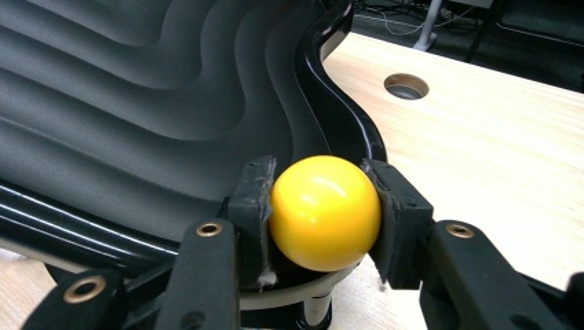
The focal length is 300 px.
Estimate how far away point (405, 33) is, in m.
1.640
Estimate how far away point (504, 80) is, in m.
0.343
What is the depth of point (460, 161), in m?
0.267
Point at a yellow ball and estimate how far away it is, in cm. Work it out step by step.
Location: (325, 217)
Edges: (273, 208), (380, 218)
Apparent span = sqrt((380 - 273)^2 + (218 - 208)^2) = 107 px
Real span ≈ 3.0 cm
Distance from the camera = focal length * real span / apparent span = 300 * 3.0 / 107 = 8.4 cm
